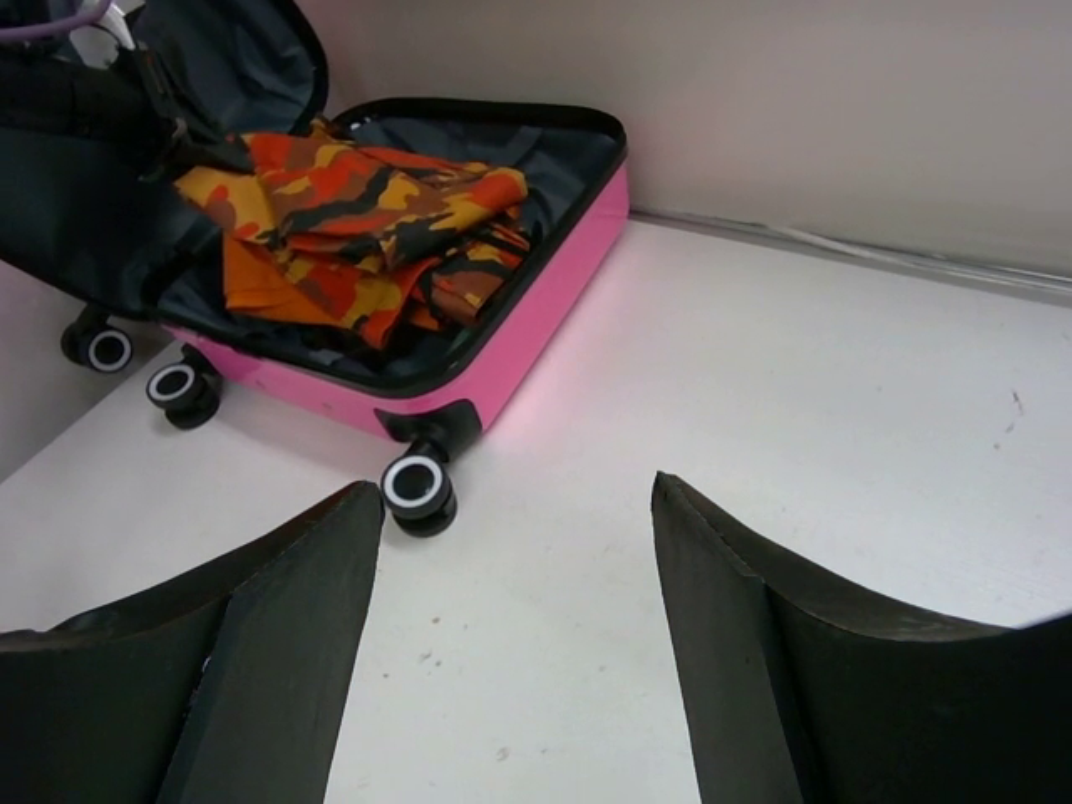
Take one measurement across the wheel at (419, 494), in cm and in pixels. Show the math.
Physical span ≈ 6.6 cm
Edges: (401, 458), (438, 532)
Span in the image = √((438 - 401)² + (532 - 458)²) = 83 px
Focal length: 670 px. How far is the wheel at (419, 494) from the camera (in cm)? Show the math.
Depth = focal length · physical span / span in the image = 670 · 6.6 / 83 = 53.3 cm
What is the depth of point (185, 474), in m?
0.65
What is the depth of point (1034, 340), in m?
0.54
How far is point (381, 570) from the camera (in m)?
0.53
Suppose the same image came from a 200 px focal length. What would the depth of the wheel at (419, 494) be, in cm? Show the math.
Depth = focal length · physical span / span in the image = 200 · 6.6 / 83 = 15.9 cm
